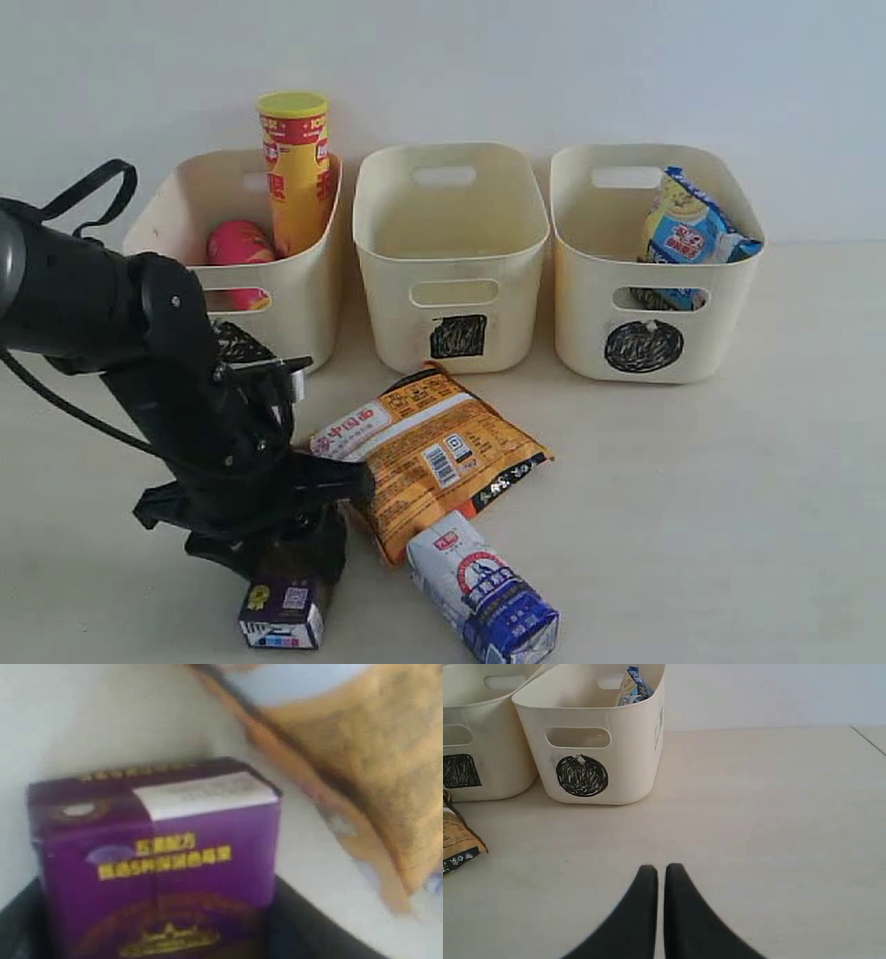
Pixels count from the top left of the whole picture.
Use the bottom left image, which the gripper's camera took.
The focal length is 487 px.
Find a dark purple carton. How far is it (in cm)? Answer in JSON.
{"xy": [156, 893], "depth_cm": 9.7}
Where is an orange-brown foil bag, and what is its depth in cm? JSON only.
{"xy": [373, 734], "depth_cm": 8.2}
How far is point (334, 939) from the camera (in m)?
0.09
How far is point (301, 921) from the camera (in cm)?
10.0
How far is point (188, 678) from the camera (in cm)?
11.8
